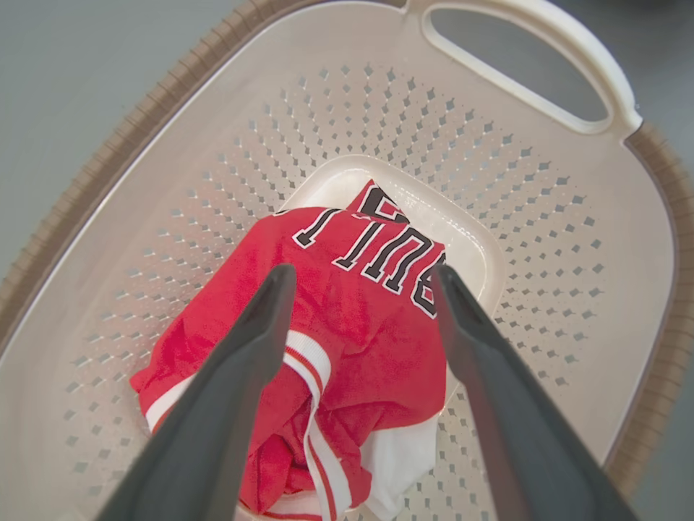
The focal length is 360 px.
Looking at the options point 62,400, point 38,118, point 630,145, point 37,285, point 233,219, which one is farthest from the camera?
point 38,118

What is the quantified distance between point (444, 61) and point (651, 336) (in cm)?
15.2

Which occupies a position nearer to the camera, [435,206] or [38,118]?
[435,206]

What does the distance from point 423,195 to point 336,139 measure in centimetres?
7.9

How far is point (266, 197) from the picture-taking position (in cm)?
26.4

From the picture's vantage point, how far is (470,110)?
0.186 metres

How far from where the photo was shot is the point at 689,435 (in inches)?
10.14

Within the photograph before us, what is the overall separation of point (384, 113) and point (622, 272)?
0.531 ft

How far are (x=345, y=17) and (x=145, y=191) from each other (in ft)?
0.440

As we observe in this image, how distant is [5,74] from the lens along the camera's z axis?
1.068 ft

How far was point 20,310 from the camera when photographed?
15.9cm

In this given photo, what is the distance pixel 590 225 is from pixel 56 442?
11.02 inches

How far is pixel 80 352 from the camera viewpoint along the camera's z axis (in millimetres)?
198

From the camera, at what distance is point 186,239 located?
0.231 meters

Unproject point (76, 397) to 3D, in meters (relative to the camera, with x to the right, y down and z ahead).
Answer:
(-0.143, 0.073, 0.195)

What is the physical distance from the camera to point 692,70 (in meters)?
0.290

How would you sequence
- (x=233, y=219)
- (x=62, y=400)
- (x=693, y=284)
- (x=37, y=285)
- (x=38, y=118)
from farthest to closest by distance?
(x=38, y=118) → (x=233, y=219) → (x=62, y=400) → (x=37, y=285) → (x=693, y=284)

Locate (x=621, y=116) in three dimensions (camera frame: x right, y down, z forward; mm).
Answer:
(114, -60, 134)

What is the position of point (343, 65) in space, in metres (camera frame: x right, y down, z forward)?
(-0.002, -0.113, 0.201)

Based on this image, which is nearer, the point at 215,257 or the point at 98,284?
the point at 98,284

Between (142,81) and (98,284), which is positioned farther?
(142,81)

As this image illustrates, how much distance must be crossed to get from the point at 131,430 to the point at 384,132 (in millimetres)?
244

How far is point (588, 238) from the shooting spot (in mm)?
164
